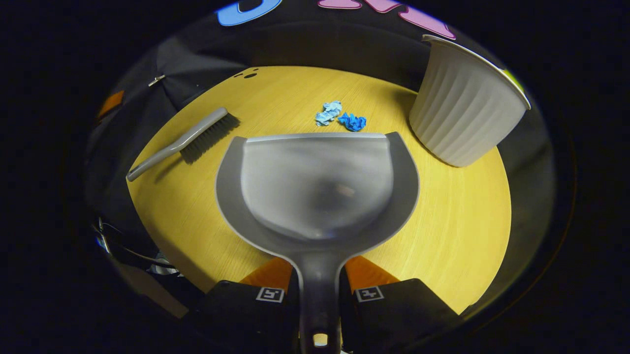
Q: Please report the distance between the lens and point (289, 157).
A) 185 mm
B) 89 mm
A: A
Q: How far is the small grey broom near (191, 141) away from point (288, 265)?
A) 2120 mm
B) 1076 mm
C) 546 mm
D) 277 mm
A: D
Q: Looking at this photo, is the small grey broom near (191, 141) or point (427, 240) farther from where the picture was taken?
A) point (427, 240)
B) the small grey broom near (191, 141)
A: B
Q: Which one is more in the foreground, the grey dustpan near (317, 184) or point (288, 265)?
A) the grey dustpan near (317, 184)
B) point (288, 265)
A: B
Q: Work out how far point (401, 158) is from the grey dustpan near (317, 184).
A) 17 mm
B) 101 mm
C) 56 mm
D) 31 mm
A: B
